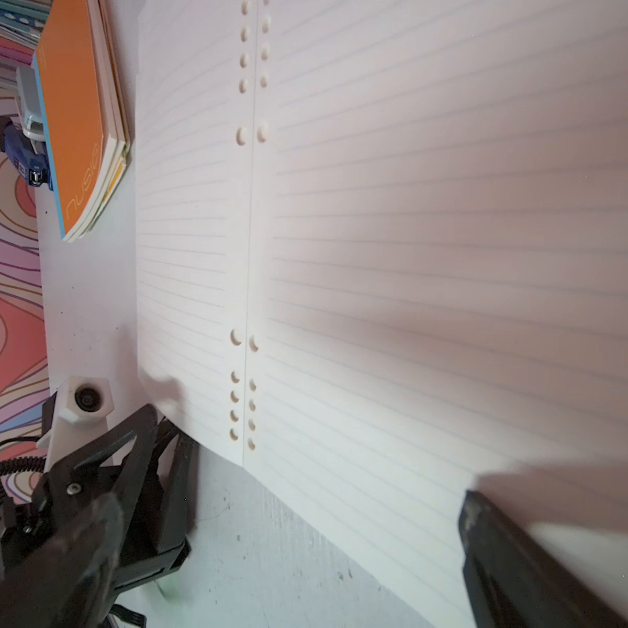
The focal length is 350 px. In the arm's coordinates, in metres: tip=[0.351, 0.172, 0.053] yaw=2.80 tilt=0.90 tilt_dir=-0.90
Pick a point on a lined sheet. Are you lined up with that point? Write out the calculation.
Lined sheet: at (192, 164)
Going straight down, the gripper lands at: (380, 467)
Offset right in the image ~ -0.120 m
Offset up in the image ~ 0.126 m
Image right, in the arm's axes = (cos(yaw), sin(yaw)) = (cos(2.80), sin(2.80)) = (-0.942, 0.335)
Image up, in the arm's axes = (-sin(yaw), cos(yaw)) = (-0.335, -0.942)
Move = offset right * image right + offset up * image up = -0.120 * (-0.942, 0.335) + 0.126 * (-0.335, -0.942) = (0.071, -0.159) m
New position = tip + move = (0.351, 0.172) + (0.071, -0.159) = (0.422, 0.013) m
Distance to move = sqrt(0.071**2 + (-0.159)**2) = 0.174 m
Lined up (within 0.02 m)? 0.174 >= 0.02, so no
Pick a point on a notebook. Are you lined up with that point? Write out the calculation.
Notebook: at (475, 216)
Going straight down, the gripper lands at: (380, 467)
Offset right in the image ~ 0.031 m
Offset up in the image ~ 0.076 m
Image right, in the arm's axes = (cos(yaw), sin(yaw)) = (cos(2.80), sin(2.80)) = (-0.942, 0.335)
Image up, in the arm's axes = (-sin(yaw), cos(yaw)) = (-0.335, -0.942)
Move = offset right * image right + offset up * image up = 0.031 * (-0.942, 0.335) + 0.076 * (-0.335, -0.942) = (-0.055, -0.061) m
New position = tip + move = (0.351, 0.172) + (-0.055, -0.061) = (0.296, 0.111) m
Distance to move = sqrt((-0.055)**2 + (-0.061)**2) = 0.082 m
Lined up (within 0.02 m)? 0.082 >= 0.02, so no
